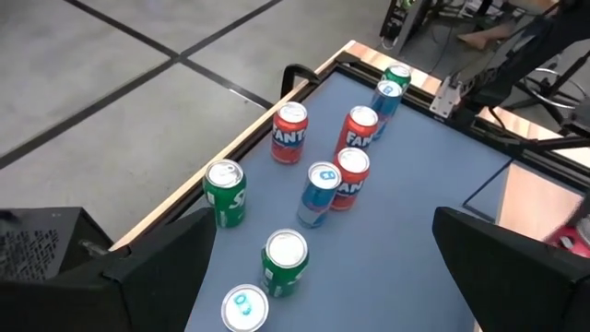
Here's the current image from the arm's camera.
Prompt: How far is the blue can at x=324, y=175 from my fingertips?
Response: 361 mm.

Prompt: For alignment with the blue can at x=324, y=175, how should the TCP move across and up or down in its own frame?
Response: 30 mm to the right, 115 mm down.

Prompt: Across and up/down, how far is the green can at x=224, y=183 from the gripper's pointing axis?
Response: 122 mm to the left, 119 mm down.

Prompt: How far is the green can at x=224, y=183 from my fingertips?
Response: 361 mm.

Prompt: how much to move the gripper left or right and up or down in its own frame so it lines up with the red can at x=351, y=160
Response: 79 mm to the right, 105 mm down.

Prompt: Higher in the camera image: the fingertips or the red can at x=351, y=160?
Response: The red can at x=351, y=160.

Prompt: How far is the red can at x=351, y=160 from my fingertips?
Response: 405 mm.

